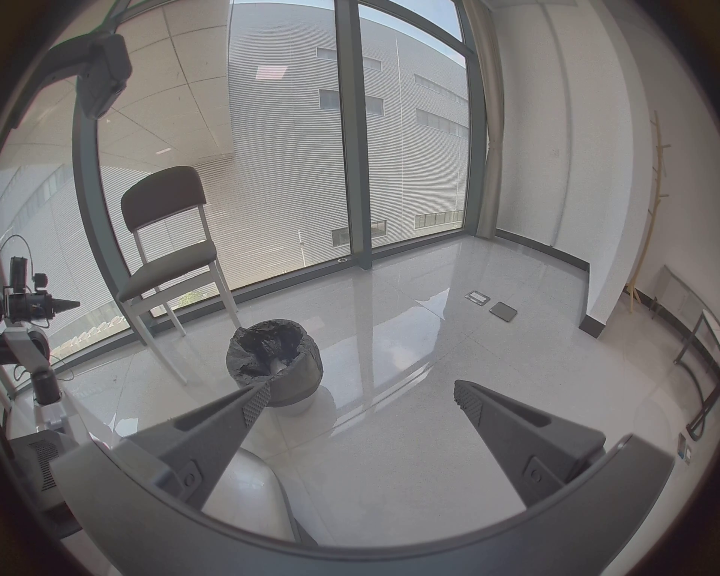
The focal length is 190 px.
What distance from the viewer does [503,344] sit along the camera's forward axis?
2.319 ft

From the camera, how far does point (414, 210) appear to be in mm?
1594

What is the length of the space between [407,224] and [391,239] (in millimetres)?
210

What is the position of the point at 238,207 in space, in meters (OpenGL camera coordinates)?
(-0.669, 0.443, -0.913)

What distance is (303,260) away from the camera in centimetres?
127.0

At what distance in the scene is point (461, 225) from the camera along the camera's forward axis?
6.880ft

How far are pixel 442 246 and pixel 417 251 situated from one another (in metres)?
0.320

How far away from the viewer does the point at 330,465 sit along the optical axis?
402 mm

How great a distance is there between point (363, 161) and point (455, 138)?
1269 mm

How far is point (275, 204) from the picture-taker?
1020 millimetres

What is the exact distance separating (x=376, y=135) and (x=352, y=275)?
0.986 metres

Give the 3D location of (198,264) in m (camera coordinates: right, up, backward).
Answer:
(-0.506, 0.075, -0.497)

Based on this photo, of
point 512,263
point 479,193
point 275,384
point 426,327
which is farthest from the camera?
point 479,193

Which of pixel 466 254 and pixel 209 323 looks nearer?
pixel 209 323

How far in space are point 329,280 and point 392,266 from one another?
1.516 ft

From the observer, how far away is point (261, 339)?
0.524 metres

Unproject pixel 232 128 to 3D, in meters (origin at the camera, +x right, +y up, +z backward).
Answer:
(-0.658, 0.824, -0.703)

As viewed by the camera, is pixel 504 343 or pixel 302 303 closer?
pixel 504 343

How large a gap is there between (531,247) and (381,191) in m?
1.783

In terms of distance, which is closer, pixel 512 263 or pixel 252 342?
pixel 252 342

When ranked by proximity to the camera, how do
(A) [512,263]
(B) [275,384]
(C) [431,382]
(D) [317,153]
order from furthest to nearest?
1. (A) [512,263]
2. (D) [317,153]
3. (C) [431,382]
4. (B) [275,384]

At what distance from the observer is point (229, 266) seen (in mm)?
1021

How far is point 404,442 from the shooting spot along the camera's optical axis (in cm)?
44.9
